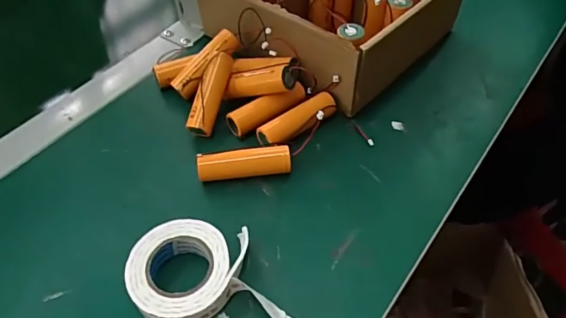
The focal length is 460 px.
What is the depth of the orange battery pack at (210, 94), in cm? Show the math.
Opposite edges: (223, 52), (196, 134)
Actual size ≈ 7.4 cm
Apparent size = √((223 - 196)² + (134 - 52)²) = 86 px
Depth = focal length × actual size / apparent size = 460 × 7.4 / 86 = 39.6 cm
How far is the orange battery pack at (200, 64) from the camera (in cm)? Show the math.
Opposite edges: (177, 91), (234, 34)
Actual size ≈ 7.2 cm
Apparent size = √((234 - 177)² + (91 - 34)²) = 81 px
Depth = focal length × actual size / apparent size = 460 × 7.2 / 81 = 40.9 cm
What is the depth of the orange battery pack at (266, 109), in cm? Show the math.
Opposite edges: (229, 129), (302, 86)
Actual size ≈ 7.3 cm
Apparent size = √((302 - 229)² + (129 - 86)²) = 85 px
Depth = focal length × actual size / apparent size = 460 × 7.3 / 85 = 39.5 cm
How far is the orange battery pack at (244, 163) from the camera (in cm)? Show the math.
Opposite edges: (196, 168), (291, 158)
Actual size ≈ 7.3 cm
Apparent size = √((291 - 196)² + (168 - 158)²) = 96 px
Depth = focal length × actual size / apparent size = 460 × 7.3 / 96 = 35.0 cm
